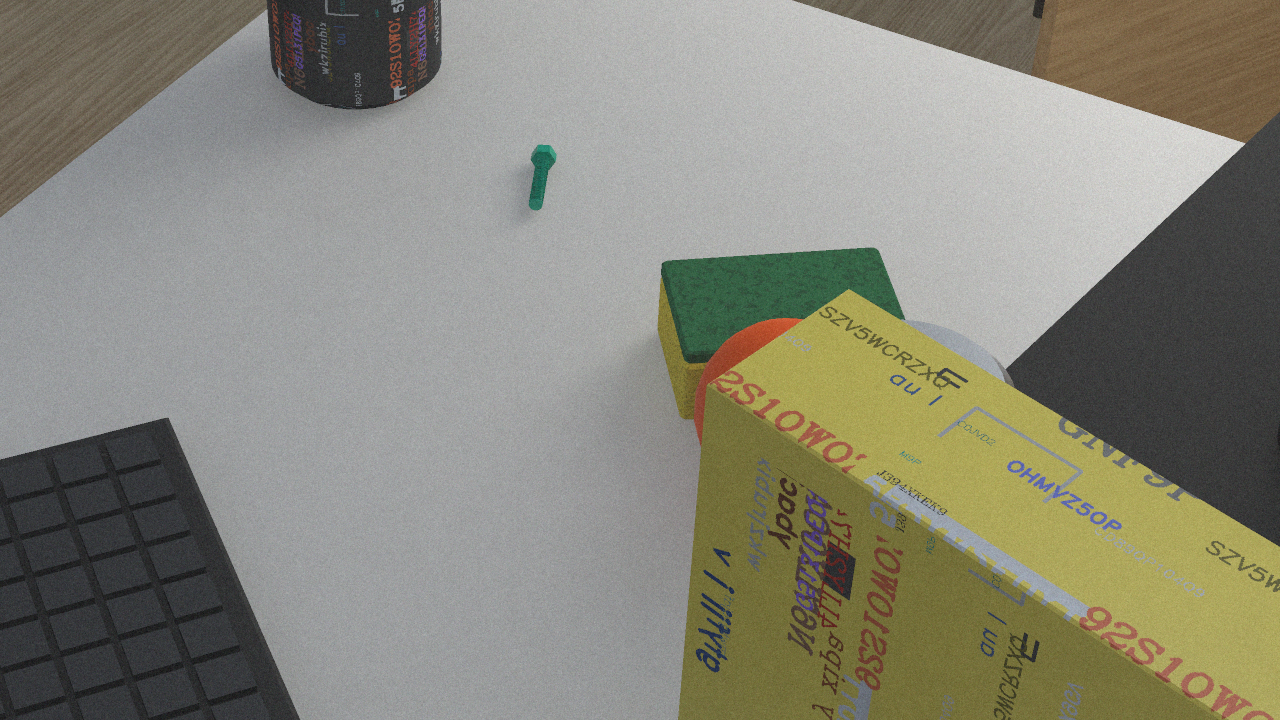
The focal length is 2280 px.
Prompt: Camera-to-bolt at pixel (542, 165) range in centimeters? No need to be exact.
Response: 97 centimeters

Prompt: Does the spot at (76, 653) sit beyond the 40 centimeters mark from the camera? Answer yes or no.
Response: Yes

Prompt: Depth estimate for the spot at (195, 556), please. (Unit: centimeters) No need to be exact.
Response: 77 centimeters

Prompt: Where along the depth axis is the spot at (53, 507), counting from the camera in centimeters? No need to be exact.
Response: 79 centimeters

